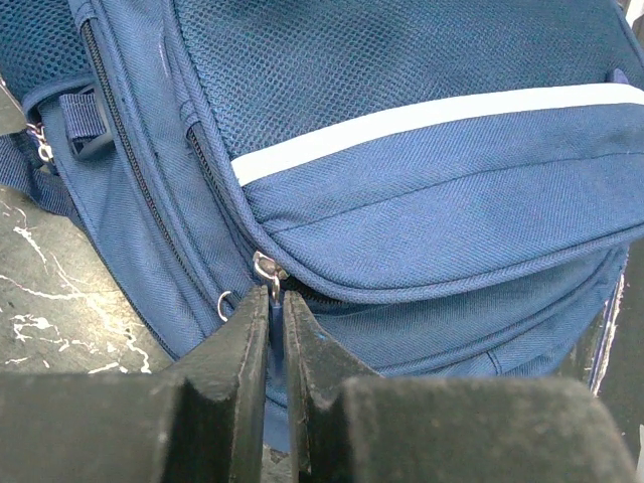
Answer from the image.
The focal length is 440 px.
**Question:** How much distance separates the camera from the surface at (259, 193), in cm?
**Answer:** Approx. 13.2 cm

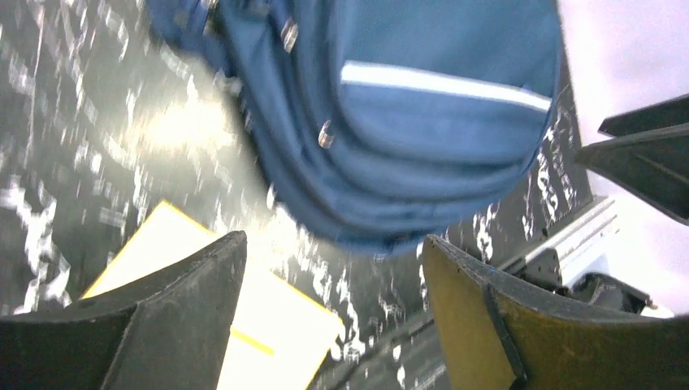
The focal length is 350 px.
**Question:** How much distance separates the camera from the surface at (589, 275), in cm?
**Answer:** Approx. 43.7 cm

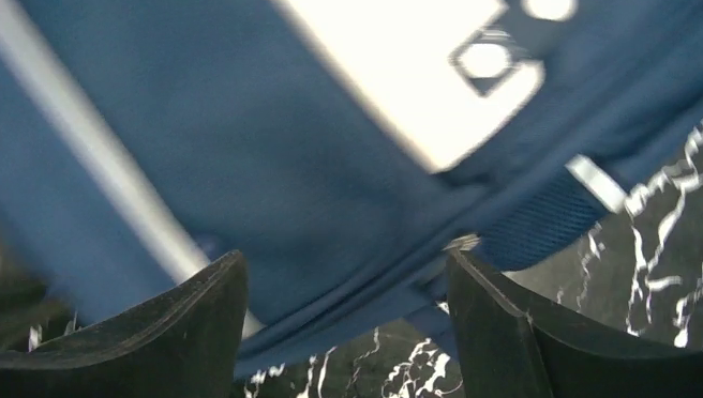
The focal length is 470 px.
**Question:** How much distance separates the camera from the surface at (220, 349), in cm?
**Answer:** Approx. 10.5 cm

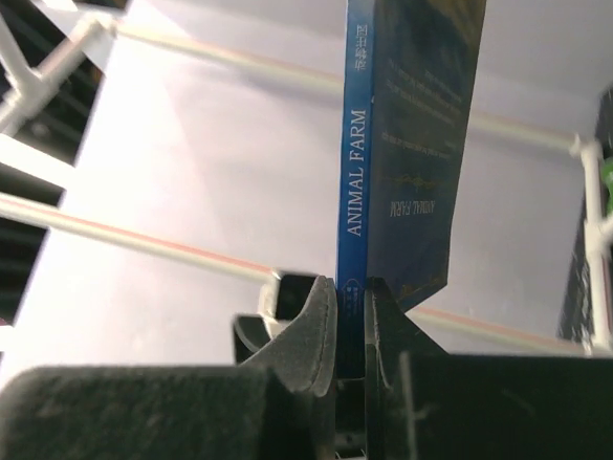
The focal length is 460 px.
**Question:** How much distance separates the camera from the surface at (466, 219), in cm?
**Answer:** Approx. 79.8 cm

